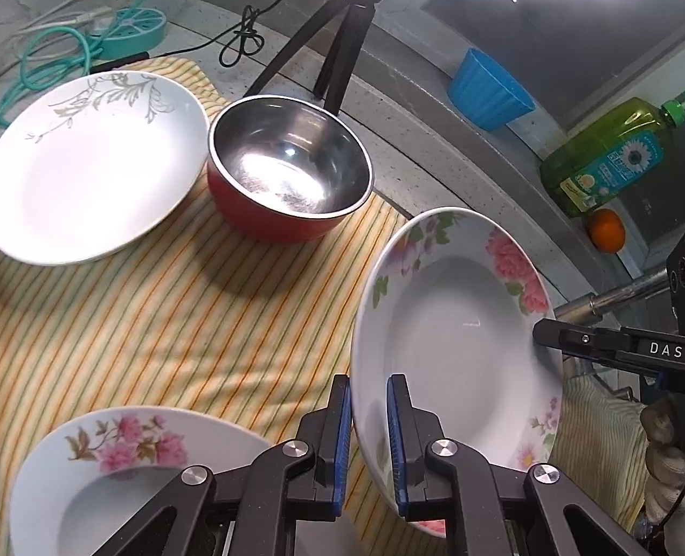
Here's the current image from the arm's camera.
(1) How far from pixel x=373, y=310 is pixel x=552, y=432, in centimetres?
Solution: Approx. 15.7 centimetres
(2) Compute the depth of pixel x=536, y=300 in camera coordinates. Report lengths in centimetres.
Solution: Approx. 19.6 centimetres
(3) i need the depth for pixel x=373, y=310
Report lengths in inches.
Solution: Approx. 5.0 inches
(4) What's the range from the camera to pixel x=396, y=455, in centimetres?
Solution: Approx. 7.6 centimetres
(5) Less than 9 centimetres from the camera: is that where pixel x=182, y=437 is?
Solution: Nope
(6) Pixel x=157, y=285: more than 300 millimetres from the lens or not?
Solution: Nope
